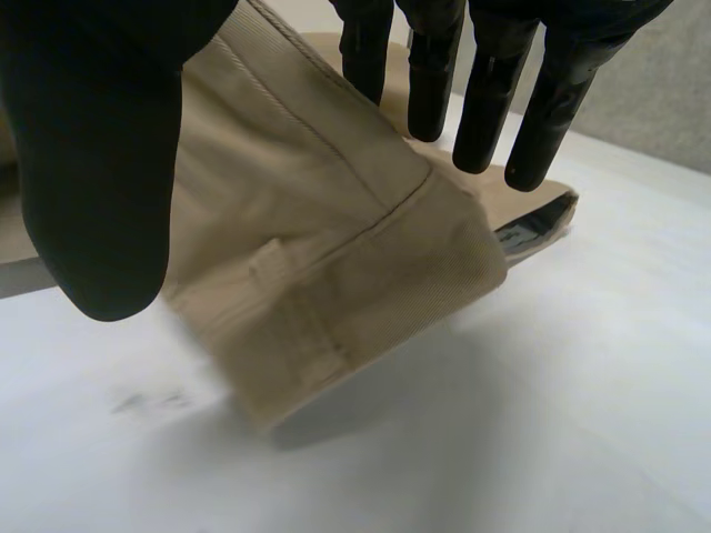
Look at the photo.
Input: So is the spot at pixel column 663, row 58 further from the camera than 1400mm, would you say? True or false?
Output: false
Input: So is the spot at pixel column 634, row 109 further from the camera than 1100mm, would you say? True or false?
Output: false
Input: So is the spot at pixel column 681, row 171 further from the camera than 200mm, would you say? True or false?
Output: true
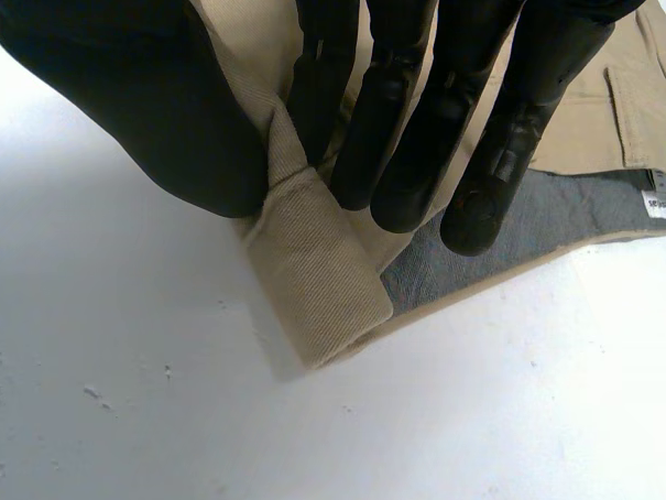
Input: So is the waistband at pixel column 319, row 281 further from the camera than 200mm, would you say? True or false?
Output: false
Input: So is the spot at pixel column 401, row 264 further from the camera than 300mm, would you say? True or false?
Output: false
Input: So is the spot at pixel column 373, row 399 further from the camera than 100mm, would you say? True or false?
Output: true
